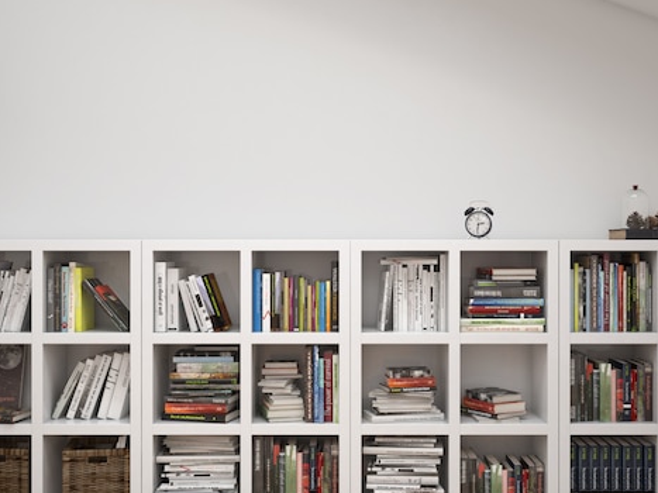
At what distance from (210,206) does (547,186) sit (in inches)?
59.2

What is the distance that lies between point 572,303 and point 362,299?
2.98ft

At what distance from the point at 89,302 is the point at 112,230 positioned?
353 mm

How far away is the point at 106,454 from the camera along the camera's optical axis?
3.32 metres

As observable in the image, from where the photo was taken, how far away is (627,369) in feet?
10.9

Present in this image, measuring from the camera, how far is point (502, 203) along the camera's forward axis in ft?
11.9

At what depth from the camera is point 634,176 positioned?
11.9 ft

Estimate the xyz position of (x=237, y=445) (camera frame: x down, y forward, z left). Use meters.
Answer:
(0.84, 3.41, 0.39)

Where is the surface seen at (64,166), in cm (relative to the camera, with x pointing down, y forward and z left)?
(-35, 367, 118)

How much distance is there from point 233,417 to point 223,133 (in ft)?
4.11

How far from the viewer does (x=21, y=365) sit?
11.5 feet

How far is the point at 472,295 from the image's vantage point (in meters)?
3.38

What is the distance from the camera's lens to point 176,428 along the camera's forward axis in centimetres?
330

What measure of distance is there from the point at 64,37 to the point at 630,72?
254 cm

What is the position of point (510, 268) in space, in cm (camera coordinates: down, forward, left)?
(9, 343, -77)

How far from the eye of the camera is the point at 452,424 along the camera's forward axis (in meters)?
3.28

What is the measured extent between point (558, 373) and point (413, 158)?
1.12 m

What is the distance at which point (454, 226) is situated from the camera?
11.9ft
